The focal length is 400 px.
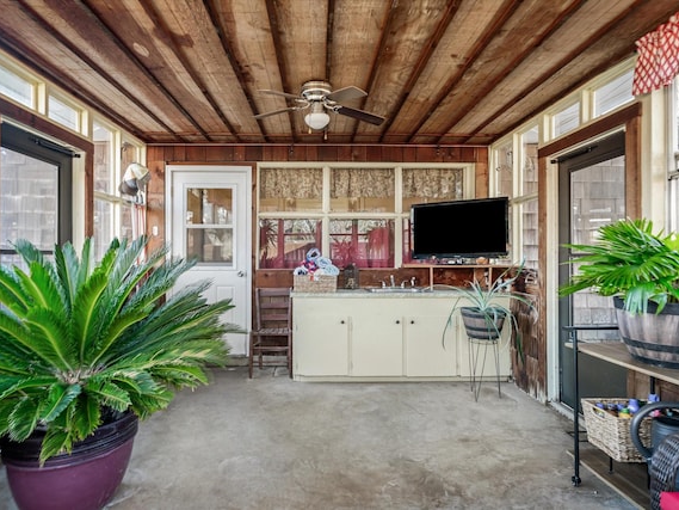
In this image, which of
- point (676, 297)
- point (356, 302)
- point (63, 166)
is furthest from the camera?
point (356, 302)

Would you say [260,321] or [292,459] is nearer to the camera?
[292,459]

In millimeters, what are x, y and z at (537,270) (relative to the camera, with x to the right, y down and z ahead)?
(1669, 131, 3480)

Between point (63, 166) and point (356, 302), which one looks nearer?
point (63, 166)

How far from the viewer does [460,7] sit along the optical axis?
6.69ft

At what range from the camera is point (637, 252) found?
172cm

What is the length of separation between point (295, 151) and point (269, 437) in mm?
2989

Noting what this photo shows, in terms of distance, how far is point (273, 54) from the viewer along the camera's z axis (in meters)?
2.44

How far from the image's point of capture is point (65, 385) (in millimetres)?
1666

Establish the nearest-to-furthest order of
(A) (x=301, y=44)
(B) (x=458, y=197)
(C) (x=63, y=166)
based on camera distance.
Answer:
(A) (x=301, y=44) < (C) (x=63, y=166) < (B) (x=458, y=197)

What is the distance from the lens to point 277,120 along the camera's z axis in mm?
3696

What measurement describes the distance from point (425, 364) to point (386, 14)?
2.89 metres

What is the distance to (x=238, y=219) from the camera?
446 cm

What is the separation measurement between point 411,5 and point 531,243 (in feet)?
8.27

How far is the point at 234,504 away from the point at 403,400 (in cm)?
175

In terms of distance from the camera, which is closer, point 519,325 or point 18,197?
point 18,197

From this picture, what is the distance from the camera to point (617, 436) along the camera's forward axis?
1924 millimetres

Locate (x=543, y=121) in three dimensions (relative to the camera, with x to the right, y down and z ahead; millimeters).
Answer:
(1689, -1111, 3422)

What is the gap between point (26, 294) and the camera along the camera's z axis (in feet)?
5.85

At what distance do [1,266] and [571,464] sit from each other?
10.3 feet

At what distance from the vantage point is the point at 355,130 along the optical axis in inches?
158

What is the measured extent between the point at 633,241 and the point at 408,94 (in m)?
1.96

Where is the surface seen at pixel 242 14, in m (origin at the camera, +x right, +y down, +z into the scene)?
(-0.50, -1.23, 2.05)
